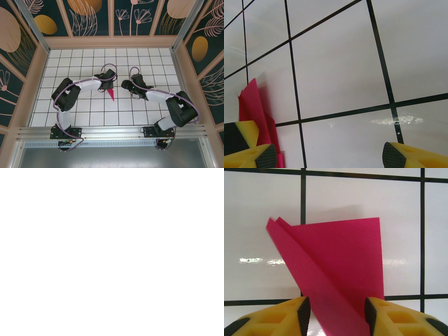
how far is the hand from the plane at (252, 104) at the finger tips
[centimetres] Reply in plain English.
Measured at the fingertips, my distance to the plane at (252, 104) is 16cm.
